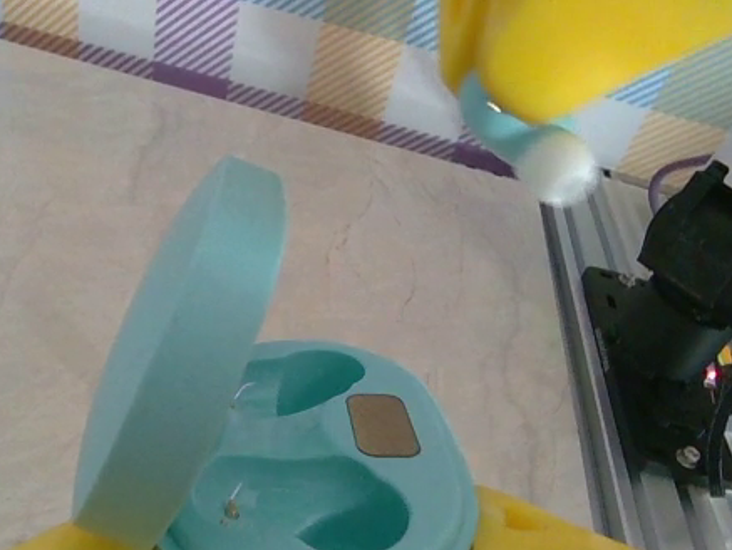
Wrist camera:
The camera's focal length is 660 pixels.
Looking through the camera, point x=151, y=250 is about 452mm away.
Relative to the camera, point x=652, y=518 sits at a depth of 385mm.
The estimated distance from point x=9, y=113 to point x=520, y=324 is 457mm.
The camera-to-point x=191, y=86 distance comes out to 736mm.
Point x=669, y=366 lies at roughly 455mm from the camera.
